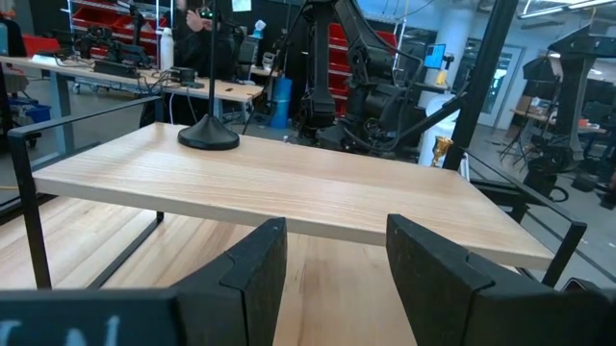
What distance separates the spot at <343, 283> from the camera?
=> 39.8 centimeters
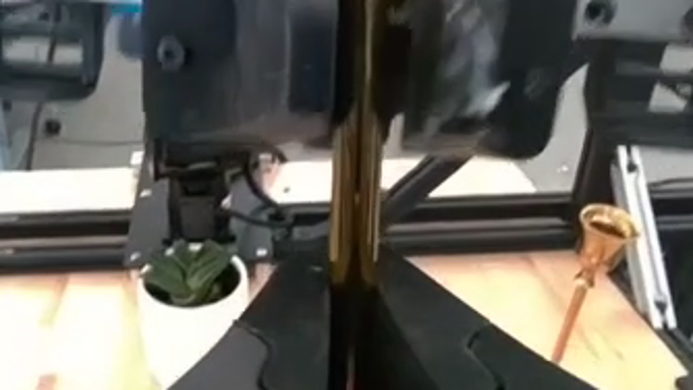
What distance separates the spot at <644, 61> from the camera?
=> 16.5 centimeters
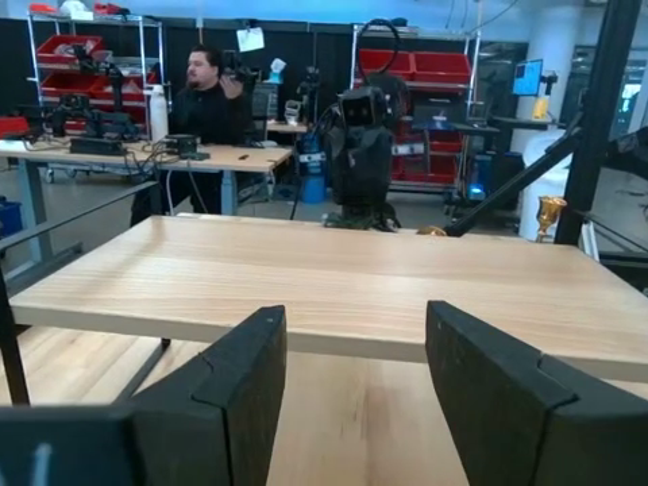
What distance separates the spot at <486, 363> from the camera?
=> 7.5 centimeters
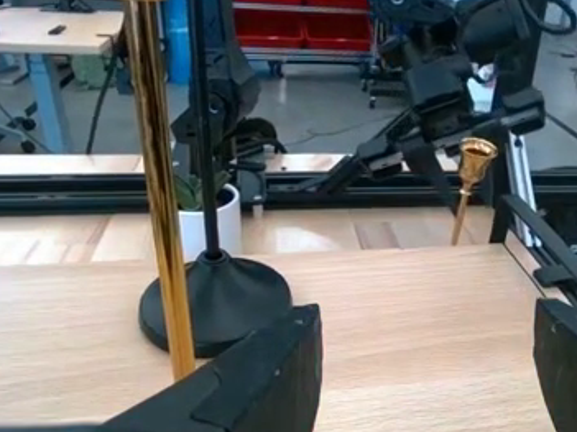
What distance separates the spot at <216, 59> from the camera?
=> 58.7 centimeters
